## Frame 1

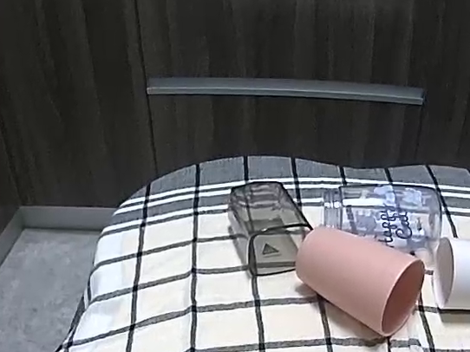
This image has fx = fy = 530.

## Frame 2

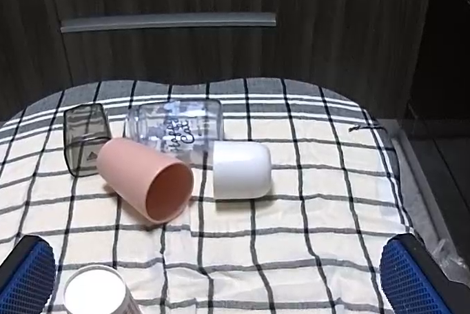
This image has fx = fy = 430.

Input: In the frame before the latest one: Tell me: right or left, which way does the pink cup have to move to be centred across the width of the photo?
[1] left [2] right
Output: 1
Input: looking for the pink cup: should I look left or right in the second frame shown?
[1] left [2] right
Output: 1
